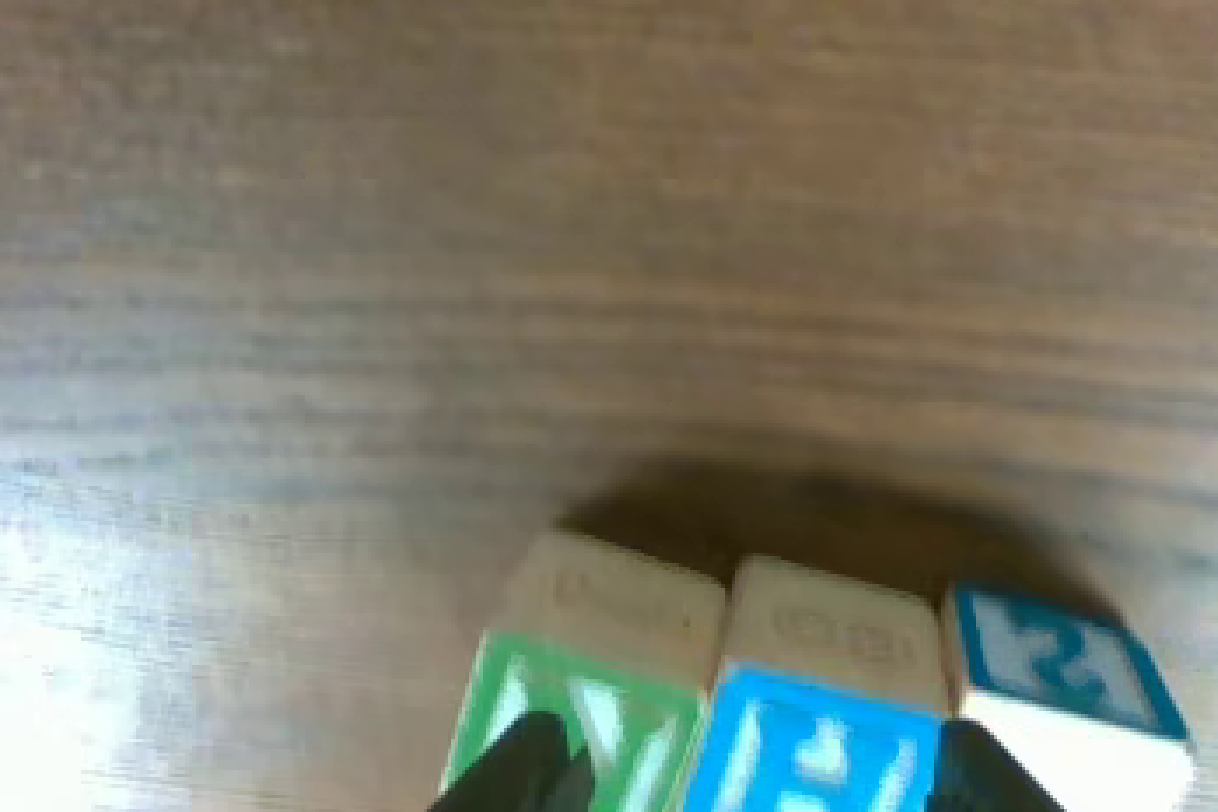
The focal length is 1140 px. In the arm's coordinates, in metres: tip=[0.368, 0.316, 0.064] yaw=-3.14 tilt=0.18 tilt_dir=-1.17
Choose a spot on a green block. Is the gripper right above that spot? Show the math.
Green block: pixel (631, 712)
Where the gripper would land: (780, 465)
Offset right in the image ≈ -0.017 m
Offset up in the image ≈ -0.022 m
Image right, in the arm's axes = (cos(yaw), sin(yaw)) = (cos(-3.14), sin(-3.14)) = (-1.000, -0.002)
Image up, in the arm's axes = (-sin(yaw), cos(yaw)) = (0.002, -1.000)
Move = offset right × image right + offset up × image up = -0.017 × (-1.000, -0.002) + (-0.022) × (0.002, -1.000) = (0.017, 0.022) m
Goal = tip + move = (0.368, 0.316) + (0.017, 0.022) = (0.385, 0.338) m
Length of the move = √(0.017² + 0.022²) = 0.028 m
Lined up (within 0.02 m)? 0.028 ≥ 0.02, so no
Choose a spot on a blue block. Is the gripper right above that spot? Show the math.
Blue block: pixel (817, 761)
Where the gripper would land: (780, 465)
Offset right in the image ≈ 0.006 m
Offset up in the image ≈ -0.028 m
Image right, in the arm's axes = (cos(yaw), sin(yaw)) = (cos(-3.14), sin(-3.14)) = (-1.000, -0.002)
Image up, in the arm's axes = (-sin(yaw), cos(yaw)) = (0.002, -1.000)
Move = offset right × image right + offset up × image up = 0.006 × (-1.000, -0.002) + (-0.028) × (0.002, -1.000) = (-0.006, 0.028) m
Goal = tip + move = (0.368, 0.316) + (-0.006, 0.028) = (0.362, 0.344) m
Length of the move = √((-0.006)² + 0.028²) = 0.029 m
Lined up (within 0.02 m)? 0.029 ≥ 0.02, so no
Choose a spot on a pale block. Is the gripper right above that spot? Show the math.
Pale block: pixel (1051, 673)
Where the gripper would land: (780, 465)
Offset right in the image ≈ 0.037 m
Offset up in the image ≈ -0.021 m
Image right, in the arm's axes = (cos(yaw), sin(yaw)) = (cos(-3.14), sin(-3.14)) = (-1.000, -0.002)
Image up, in the arm's axes = (-sin(yaw), cos(yaw)) = (0.002, -1.000)
Move = offset right × image right + offset up × image up = 0.037 × (-1.000, -0.002) + (-0.021) × (0.002, -1.000) = (-0.037, 0.021) m
Goal = tip + move = (0.368, 0.316) + (-0.037, 0.021) = (0.331, 0.337) m
Length of the move = √((-0.037)² + 0.021²) = 0.043 m
Lined up (within 0.02 m)? 0.043 ≥ 0.02, so no
